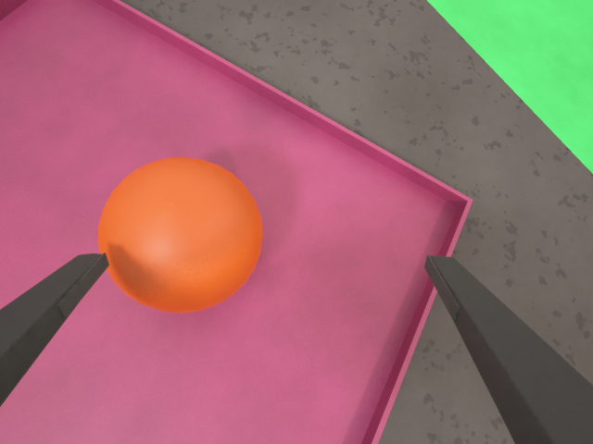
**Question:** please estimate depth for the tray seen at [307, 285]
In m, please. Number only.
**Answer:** 0.180

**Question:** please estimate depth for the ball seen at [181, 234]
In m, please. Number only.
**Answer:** 0.114

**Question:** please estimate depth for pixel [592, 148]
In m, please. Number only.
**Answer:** 0.245

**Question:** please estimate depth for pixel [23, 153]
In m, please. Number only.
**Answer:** 0.182

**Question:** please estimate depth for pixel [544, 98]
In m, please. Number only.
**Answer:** 0.255

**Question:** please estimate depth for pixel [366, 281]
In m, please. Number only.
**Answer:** 0.186

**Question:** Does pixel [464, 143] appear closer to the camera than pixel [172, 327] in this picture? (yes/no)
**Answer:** No

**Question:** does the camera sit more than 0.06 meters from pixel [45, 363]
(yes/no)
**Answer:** Yes

